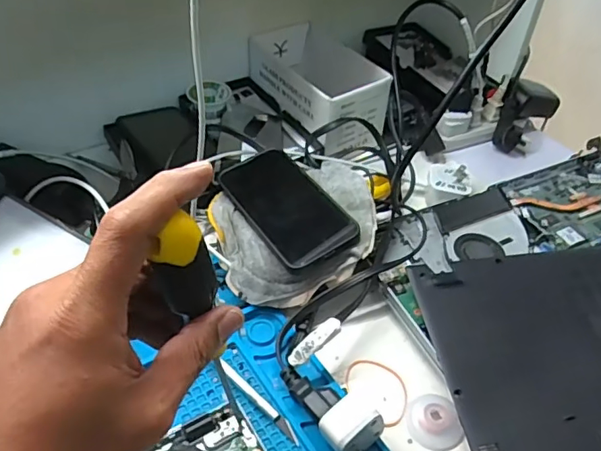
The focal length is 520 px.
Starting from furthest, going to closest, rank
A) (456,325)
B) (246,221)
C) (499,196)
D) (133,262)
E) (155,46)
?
(155,46), (499,196), (246,221), (456,325), (133,262)

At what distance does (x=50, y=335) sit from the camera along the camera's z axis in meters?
0.206

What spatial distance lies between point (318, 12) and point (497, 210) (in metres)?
0.362

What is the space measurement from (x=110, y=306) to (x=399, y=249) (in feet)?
1.145

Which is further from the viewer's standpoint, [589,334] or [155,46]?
[155,46]

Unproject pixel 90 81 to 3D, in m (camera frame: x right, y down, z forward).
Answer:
(-0.245, -0.168, 0.607)

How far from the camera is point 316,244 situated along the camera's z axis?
1.490 ft

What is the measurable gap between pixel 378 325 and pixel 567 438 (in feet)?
0.544

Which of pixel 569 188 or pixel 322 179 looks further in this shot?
pixel 569 188

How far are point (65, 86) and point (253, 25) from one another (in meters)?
0.239

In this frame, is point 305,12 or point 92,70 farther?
point 305,12

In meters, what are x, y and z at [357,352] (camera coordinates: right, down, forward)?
(0.049, 0.109, 0.448)

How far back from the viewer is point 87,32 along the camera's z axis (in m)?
0.589

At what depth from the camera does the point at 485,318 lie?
0.428m

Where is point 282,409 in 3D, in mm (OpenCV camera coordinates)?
(-14, 142, 402)

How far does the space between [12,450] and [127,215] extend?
0.100 meters

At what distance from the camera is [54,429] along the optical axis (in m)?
0.203

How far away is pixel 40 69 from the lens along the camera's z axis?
0.583 metres

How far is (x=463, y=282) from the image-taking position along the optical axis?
45.3cm

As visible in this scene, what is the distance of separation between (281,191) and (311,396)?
0.641ft

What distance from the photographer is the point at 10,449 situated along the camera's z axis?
0.657 ft

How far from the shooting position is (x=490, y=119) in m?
0.675

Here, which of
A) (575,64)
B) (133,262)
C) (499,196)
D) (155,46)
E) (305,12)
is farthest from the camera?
(575,64)
